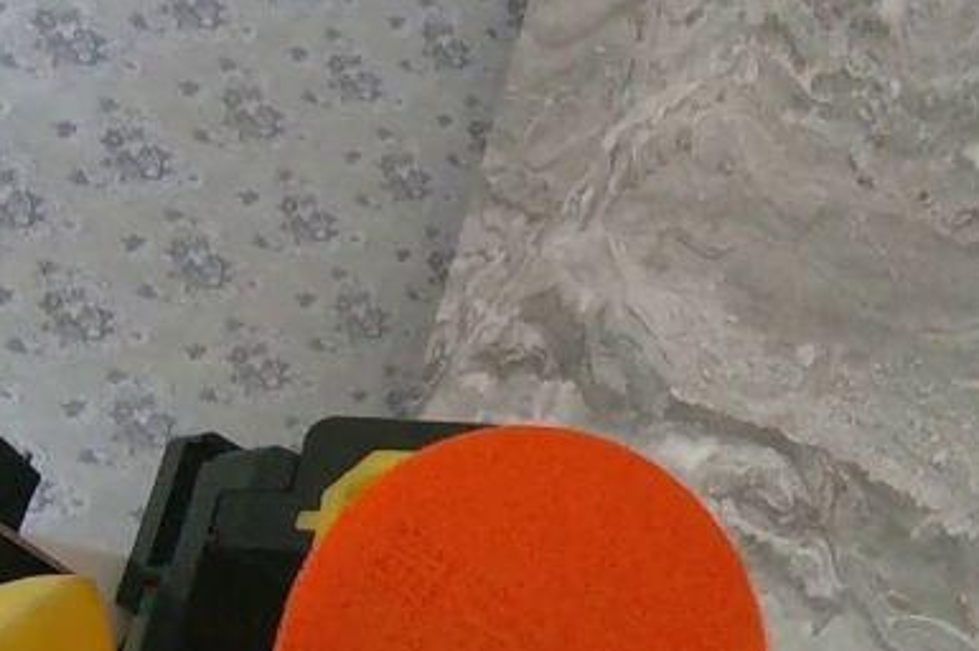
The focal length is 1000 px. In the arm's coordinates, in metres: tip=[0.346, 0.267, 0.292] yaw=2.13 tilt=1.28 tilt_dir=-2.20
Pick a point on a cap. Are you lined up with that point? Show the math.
Cap: pixel (520, 637)
Where the gripper would land if lowered straight down: (579, 618)
Offset right in the image ≈ -0.002 m
Offset up in the image ≈ -0.003 m
Image right, in the arm's axes = (cos(yaw), sin(yaw)) = (cos(2.13), sin(2.13)) = (-0.531, 0.848)
Image up, in the arm's axes = (-sin(yaw), cos(yaw)) = (-0.848, -0.531)
Move = offset right × image right + offset up × image up = -0.002 × (-0.531, 0.848) + (-0.003) × (-0.848, -0.531) = (0.004, 0.000) m
Goal = tip + move = (0.346, 0.267) + (0.004, 0.000) = (0.350, 0.267) m
Distance to move = √(0.004² + 0.000²) = 0.004 m
Lined up (within 0.02 m)? 0.004 < 0.02, so yes
